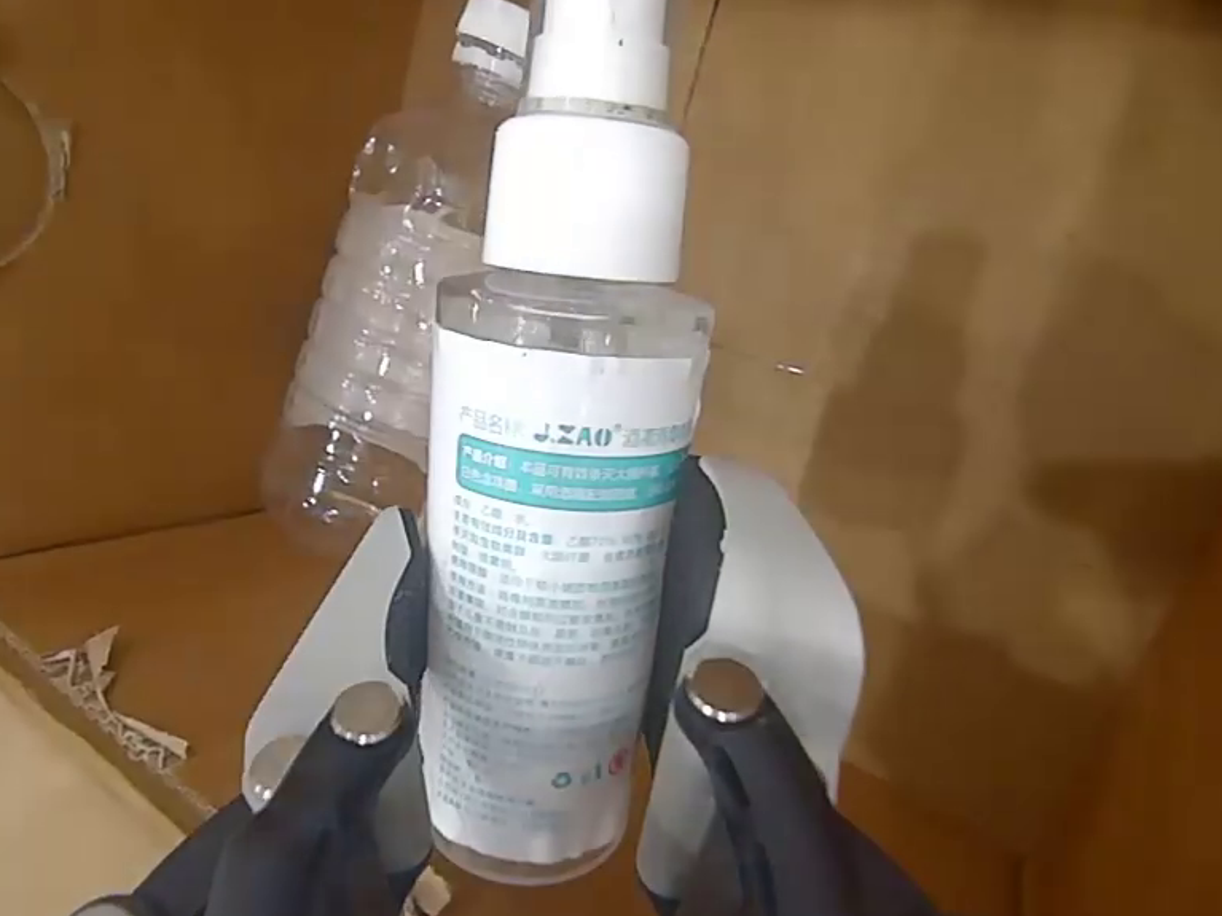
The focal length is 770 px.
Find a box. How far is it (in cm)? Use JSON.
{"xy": [1146, 126], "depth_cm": 17.1}
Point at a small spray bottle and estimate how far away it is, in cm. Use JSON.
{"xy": [572, 354], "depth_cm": 9.9}
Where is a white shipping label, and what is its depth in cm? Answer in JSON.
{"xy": [552, 453], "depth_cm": 10.3}
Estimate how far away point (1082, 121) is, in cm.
17.8
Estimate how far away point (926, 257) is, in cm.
20.3
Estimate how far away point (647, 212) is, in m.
0.099
